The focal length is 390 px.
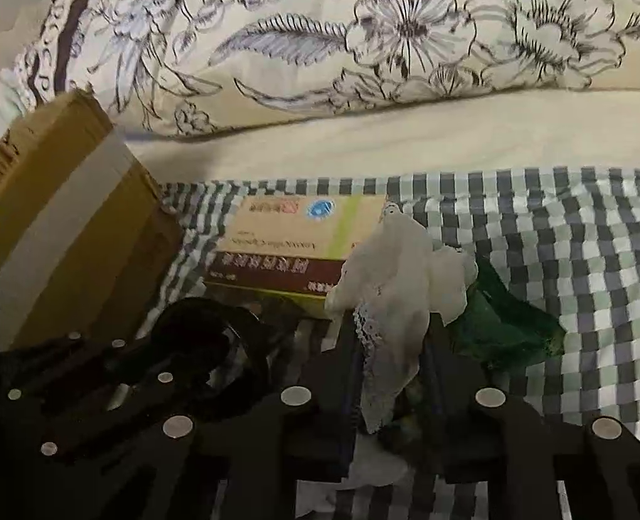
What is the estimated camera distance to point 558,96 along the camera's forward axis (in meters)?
0.262

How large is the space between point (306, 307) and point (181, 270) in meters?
0.124

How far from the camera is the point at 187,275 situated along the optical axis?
0.922ft

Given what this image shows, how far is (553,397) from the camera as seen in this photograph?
0.150 metres

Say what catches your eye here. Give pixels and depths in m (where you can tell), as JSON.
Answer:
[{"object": "green wrapper", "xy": [505, 317], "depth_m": 0.149}, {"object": "crumpled cream lace cloth", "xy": [405, 279]}]

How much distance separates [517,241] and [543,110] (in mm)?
148

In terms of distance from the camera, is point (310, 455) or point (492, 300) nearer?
point (310, 455)

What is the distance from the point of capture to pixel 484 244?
20.5cm

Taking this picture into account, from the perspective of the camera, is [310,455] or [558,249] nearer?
[310,455]

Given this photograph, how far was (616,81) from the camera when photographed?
232 mm

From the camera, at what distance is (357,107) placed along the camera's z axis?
0.323m

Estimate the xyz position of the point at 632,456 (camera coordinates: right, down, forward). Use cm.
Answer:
(5.5, 3.9, 4.8)

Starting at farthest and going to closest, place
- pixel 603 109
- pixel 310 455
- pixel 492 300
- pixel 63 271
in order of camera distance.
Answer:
pixel 603 109, pixel 63 271, pixel 492 300, pixel 310 455

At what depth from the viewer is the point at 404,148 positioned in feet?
0.942

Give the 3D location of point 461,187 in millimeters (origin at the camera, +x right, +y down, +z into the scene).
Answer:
(90, -46, 233)

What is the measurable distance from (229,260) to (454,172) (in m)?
0.156

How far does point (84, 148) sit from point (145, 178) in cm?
6.0

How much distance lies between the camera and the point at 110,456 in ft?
0.365
